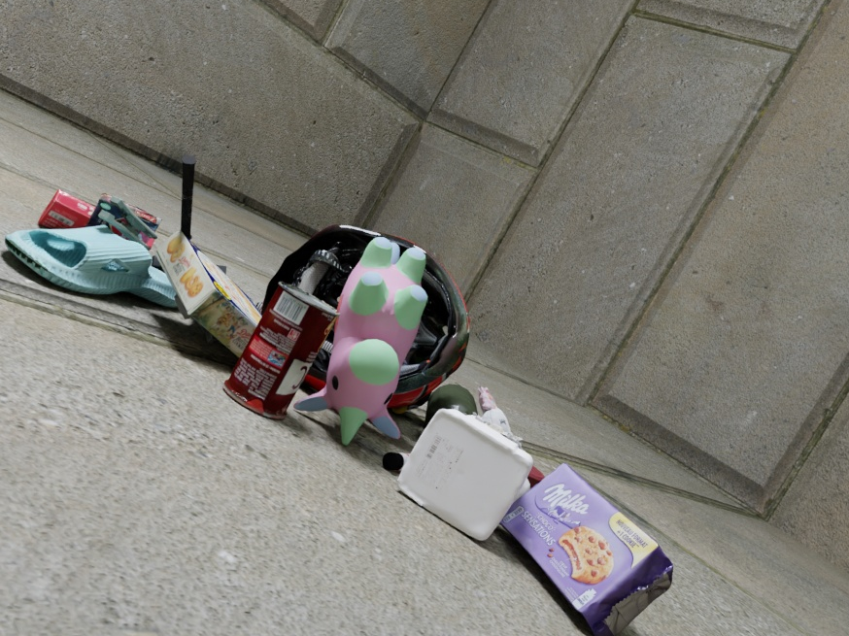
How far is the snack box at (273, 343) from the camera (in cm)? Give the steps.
Opposite edges: (310, 295), (249, 409)
Actual size ≈ 13.0 cm
Apparent size = √((310 − 249)² + (409 − 295)²) = 129 px
Focal length ≈ 890 px
Depth = focal length × actual size / apparent size = 890 × 13.0 / 129 = 89.7 cm
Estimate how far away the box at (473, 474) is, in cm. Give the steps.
Opposite edges: (425, 428), (523, 494)
Actual size ≈ 12.1 cm
Apparent size = √((523 − 425)² + (494 − 428)²) = 118 px
Depth = focal length × actual size / apparent size = 890 × 12.1 / 118 = 91.3 cm
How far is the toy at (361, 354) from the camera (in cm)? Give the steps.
Opposite edges: (421, 248), (341, 441)
Actual size ≈ 22.9 cm
Apparent size = √((421 − 341)² + (441 − 248)²) = 209 px
Depth = focal length × actual size / apparent size = 890 × 22.9 / 209 = 97.5 cm
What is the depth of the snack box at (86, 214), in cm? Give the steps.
Opposite edges: (46, 207), (157, 228)
Actual size ≈ 14.7 cm
Apparent size = √((157 − 46)² + (228 − 207)²) = 113 px
Depth = focal length × actual size / apparent size = 890 × 14.7 / 113 = 115.8 cm
